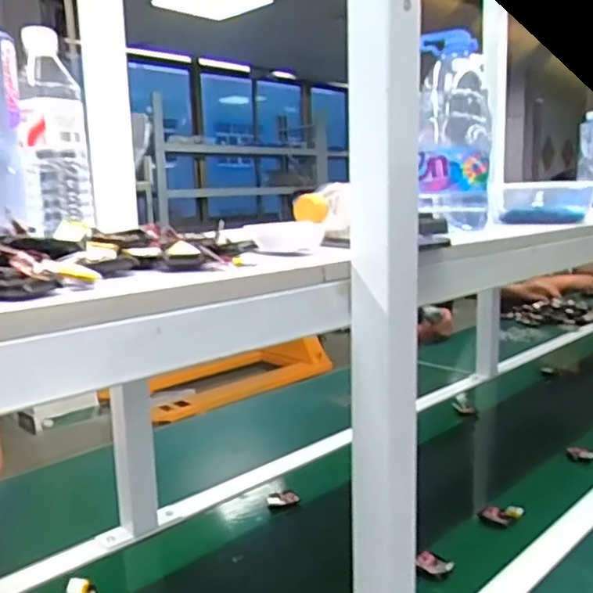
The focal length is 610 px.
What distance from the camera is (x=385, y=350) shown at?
487 millimetres

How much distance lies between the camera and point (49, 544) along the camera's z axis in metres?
0.954

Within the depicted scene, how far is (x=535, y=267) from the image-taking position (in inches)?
30.19

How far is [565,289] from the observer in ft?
7.777

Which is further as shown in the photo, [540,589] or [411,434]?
[540,589]

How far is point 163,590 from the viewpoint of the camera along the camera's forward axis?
2.904ft

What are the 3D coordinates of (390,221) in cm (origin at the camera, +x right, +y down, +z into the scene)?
(7.2, -5.7, 46.6)

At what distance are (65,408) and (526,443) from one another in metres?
2.010

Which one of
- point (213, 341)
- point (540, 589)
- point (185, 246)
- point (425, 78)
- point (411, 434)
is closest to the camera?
point (213, 341)

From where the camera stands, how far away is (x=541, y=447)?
1.254 meters

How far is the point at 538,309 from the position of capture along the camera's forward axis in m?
1.848

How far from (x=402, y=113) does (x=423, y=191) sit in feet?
1.029

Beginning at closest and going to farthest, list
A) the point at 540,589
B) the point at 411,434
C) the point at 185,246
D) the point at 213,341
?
the point at 213,341
the point at 185,246
the point at 411,434
the point at 540,589

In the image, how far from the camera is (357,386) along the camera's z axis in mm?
512

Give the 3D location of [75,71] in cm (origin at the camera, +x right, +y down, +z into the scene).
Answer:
(-27.2, -27.6, 75.3)

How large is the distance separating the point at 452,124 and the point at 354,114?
0.312 m

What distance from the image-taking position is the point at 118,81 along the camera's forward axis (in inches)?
30.05

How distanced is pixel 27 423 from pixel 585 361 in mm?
2251

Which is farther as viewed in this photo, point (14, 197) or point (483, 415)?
point (483, 415)

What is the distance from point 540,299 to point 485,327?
1.731 feet

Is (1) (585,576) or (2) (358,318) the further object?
(1) (585,576)

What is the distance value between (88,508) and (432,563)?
1.711 ft

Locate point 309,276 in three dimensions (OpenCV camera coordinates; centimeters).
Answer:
(1.0, -1.5, 47.0)
